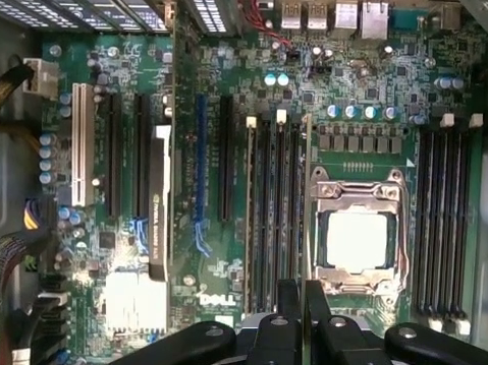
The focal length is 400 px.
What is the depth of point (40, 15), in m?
0.249
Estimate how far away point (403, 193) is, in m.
0.291
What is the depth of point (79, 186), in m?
0.278
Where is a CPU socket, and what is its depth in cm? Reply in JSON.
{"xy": [362, 216], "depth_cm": 28.8}
